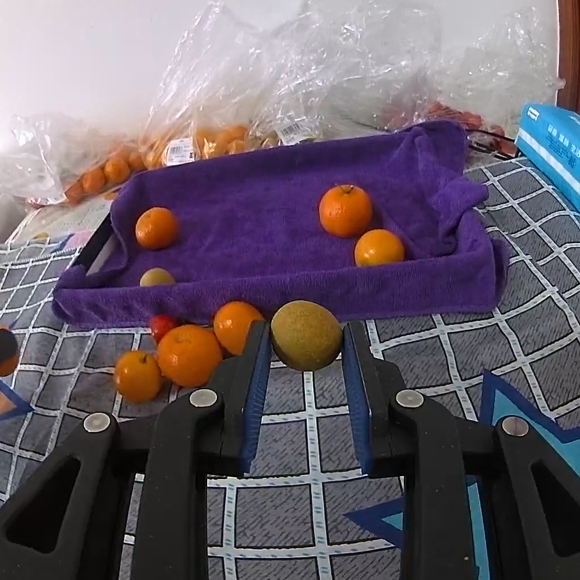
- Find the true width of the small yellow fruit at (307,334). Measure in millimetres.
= 23
